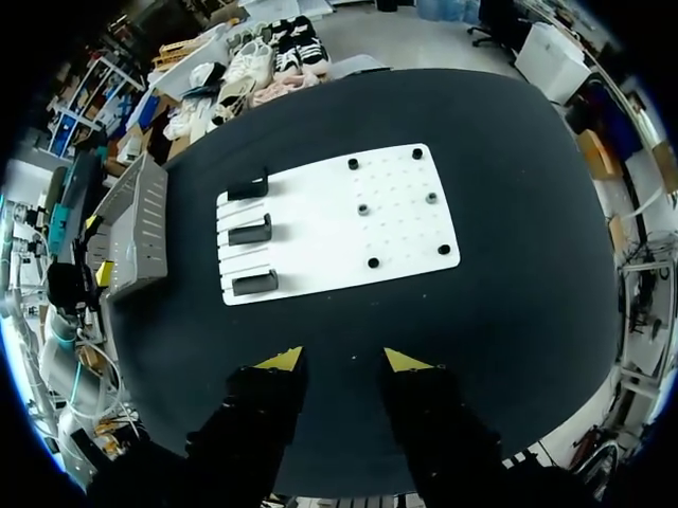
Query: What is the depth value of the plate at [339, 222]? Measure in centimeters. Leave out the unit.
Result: 25.2
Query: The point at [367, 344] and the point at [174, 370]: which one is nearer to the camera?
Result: point at [367, 344]
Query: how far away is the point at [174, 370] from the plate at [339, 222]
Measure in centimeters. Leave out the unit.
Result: 39.2
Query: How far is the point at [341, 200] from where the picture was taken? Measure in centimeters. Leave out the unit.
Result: 25.3
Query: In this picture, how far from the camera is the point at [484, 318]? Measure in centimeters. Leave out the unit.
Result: 22.8
